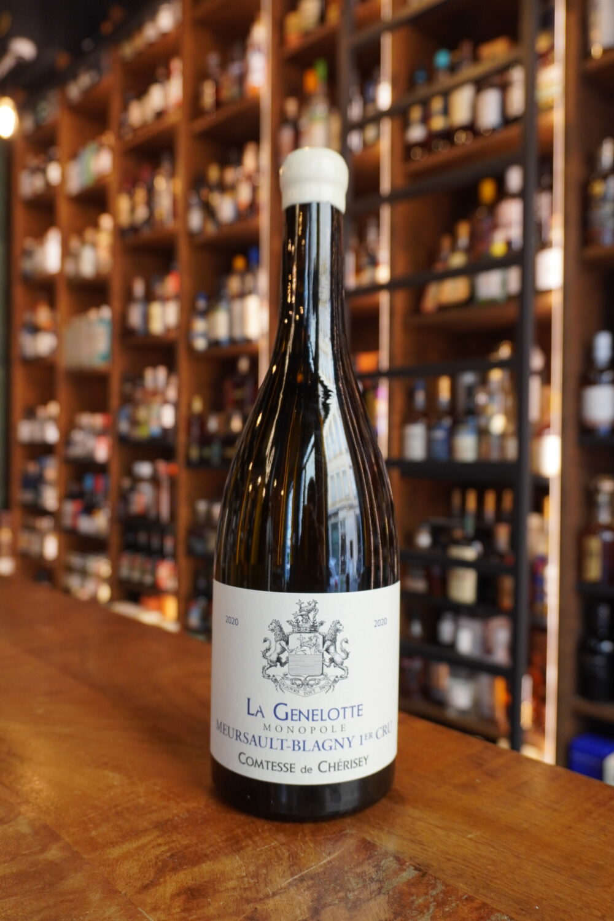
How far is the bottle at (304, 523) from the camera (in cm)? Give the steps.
Endpoints: (304, 149), (304, 820)
Real size ~ 31.0 cm
Size in the image = 820 - 149 = 671 px
Focal length ~ 720 px
Depth = focal length * real size / size in the image = 720 * 31.0 / 671 = 33.3 cm
